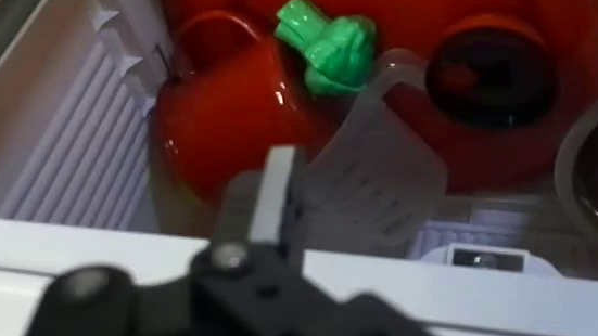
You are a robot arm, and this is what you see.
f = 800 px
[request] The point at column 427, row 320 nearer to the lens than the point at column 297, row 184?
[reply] No.
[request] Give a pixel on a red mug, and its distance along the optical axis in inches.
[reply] column 230, row 113, 17.8 in
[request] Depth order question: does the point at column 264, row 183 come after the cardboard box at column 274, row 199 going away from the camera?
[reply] I can't find the cardboard box in this picture.
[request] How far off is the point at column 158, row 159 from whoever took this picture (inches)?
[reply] About 18.9 in.
